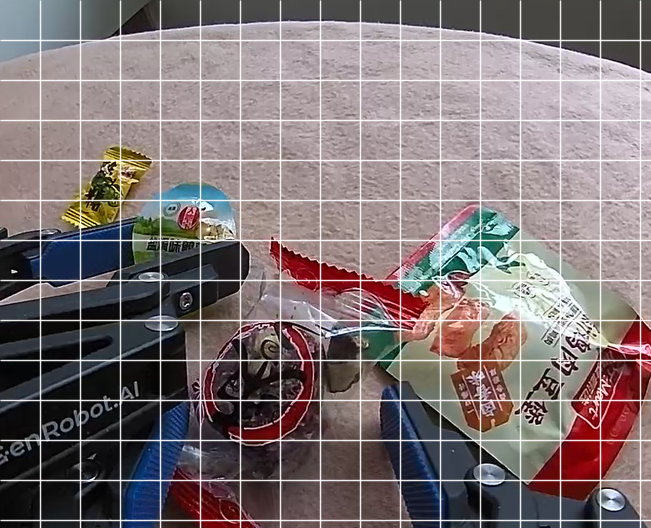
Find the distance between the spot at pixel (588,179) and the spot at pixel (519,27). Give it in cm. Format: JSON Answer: {"answer_cm": 56.4}
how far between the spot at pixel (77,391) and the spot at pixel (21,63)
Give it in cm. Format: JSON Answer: {"answer_cm": 43.1}
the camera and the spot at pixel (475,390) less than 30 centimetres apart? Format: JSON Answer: {"answer": true}
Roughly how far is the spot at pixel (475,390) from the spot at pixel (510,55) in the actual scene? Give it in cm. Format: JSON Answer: {"answer_cm": 19.8}
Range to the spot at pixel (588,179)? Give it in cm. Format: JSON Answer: {"answer_cm": 16.6}
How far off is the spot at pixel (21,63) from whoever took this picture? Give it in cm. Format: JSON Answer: {"answer_cm": 32.5}
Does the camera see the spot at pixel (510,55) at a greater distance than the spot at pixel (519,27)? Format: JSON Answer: {"answer": false}
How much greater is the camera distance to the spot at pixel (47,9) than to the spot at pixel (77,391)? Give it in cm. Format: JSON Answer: {"answer_cm": 41.2}
